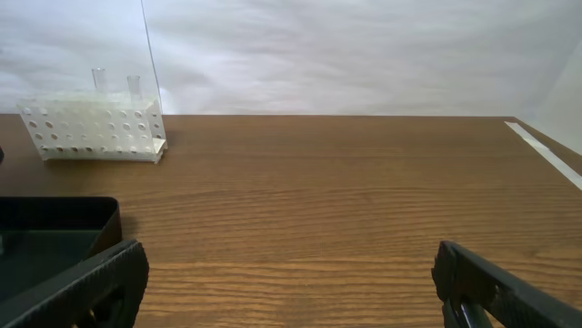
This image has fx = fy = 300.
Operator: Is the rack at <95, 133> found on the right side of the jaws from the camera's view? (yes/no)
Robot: no
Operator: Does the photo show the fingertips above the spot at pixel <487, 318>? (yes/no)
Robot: yes
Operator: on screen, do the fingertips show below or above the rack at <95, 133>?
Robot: below
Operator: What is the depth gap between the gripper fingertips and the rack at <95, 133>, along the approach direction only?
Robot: ~30.0 centimeters
